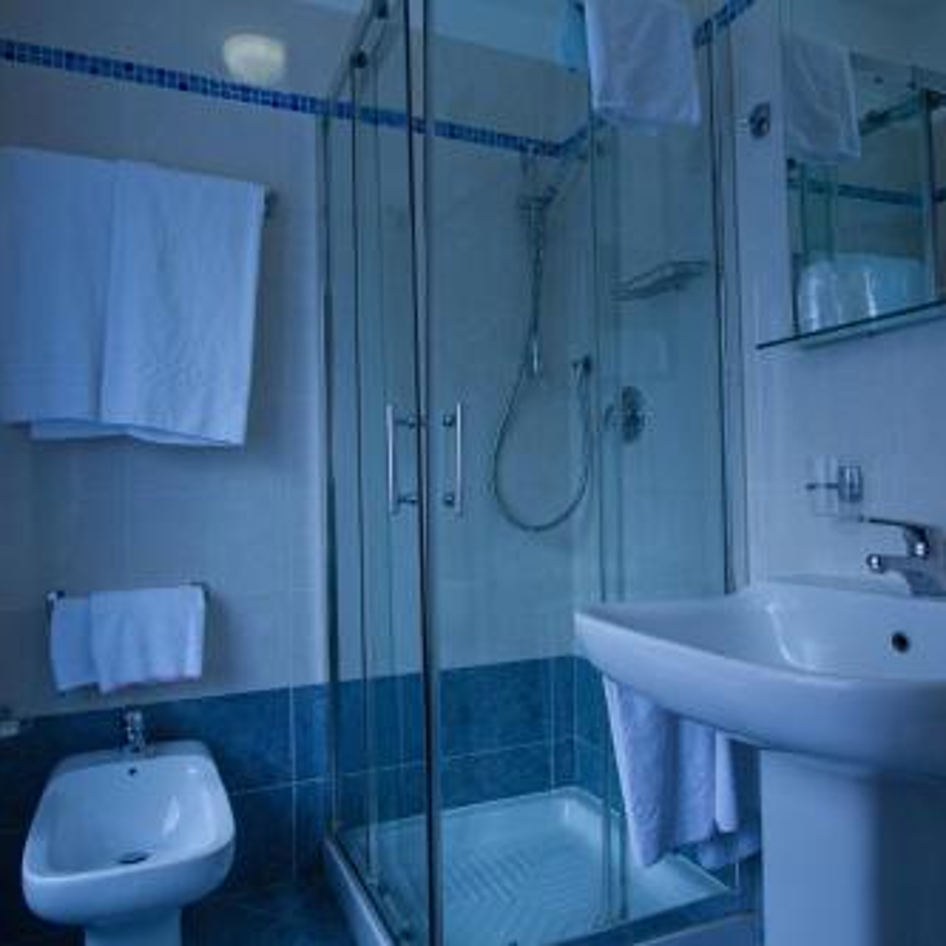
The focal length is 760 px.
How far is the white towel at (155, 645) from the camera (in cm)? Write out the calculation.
Opposite edges: (90, 638), (205, 638)
Real size ≈ 27.9 cm
Size in the image = 205 - 90 = 115 px
Depth = focal length * real size / size in the image = 760 * 27.9 / 115 = 184.4 cm
